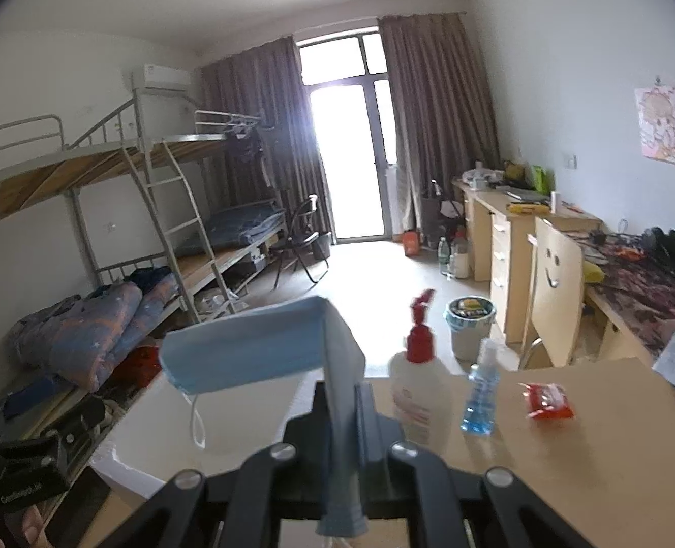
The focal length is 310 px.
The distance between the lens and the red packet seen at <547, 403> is 1 foot.
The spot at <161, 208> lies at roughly 9 feet from the camera.
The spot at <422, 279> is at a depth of 8 feet.
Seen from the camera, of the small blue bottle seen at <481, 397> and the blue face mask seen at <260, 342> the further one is the small blue bottle.
